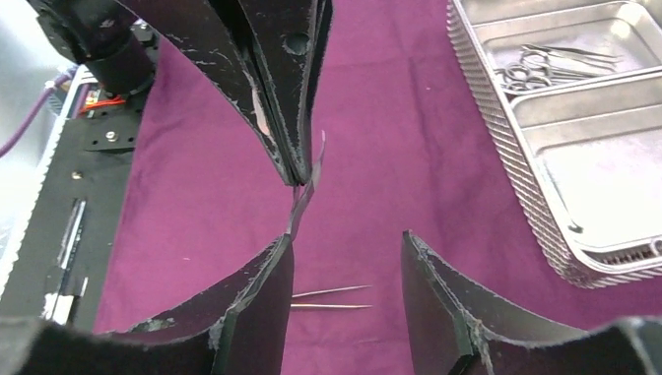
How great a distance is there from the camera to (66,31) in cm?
40.0

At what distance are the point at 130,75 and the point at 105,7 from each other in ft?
0.272

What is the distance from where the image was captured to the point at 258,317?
89 mm

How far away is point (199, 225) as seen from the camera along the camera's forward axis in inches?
16.08

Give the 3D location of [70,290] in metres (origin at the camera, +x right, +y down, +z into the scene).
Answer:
(-0.233, 0.093, 0.389)

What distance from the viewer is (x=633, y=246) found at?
0.979 feet

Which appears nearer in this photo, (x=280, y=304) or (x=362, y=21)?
(x=280, y=304)

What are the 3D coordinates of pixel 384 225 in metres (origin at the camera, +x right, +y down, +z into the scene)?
(0.049, 0.035, 0.386)

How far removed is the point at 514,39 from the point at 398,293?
32.4 cm

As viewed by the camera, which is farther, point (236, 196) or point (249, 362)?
point (236, 196)

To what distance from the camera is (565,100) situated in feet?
1.281

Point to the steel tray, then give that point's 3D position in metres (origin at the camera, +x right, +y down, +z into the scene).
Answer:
(511, 147), at (0.158, -0.035, 0.365)

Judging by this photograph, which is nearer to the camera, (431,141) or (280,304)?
(280,304)

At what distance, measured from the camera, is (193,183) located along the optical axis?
0.433 m

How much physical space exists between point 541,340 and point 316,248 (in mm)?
322

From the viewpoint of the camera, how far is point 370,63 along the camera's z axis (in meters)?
0.490

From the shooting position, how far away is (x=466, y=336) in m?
0.066

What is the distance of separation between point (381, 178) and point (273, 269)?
311 millimetres
